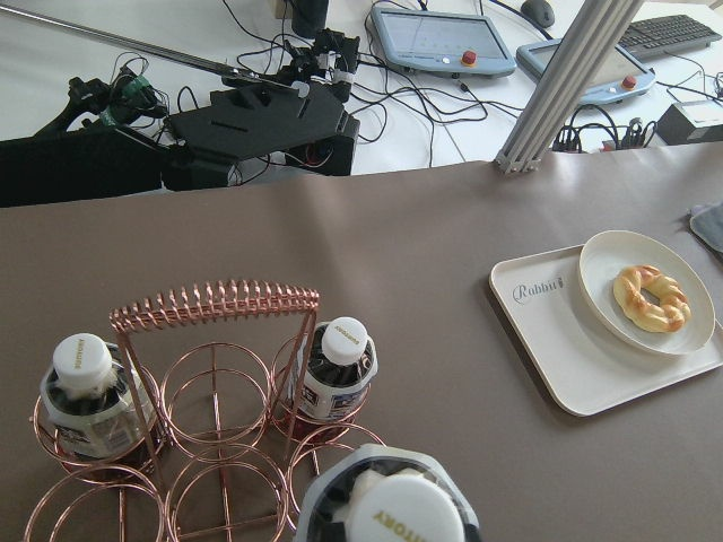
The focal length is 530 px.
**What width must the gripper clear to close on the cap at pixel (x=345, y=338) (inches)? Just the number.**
1.2

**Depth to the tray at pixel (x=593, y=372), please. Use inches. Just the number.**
25.4

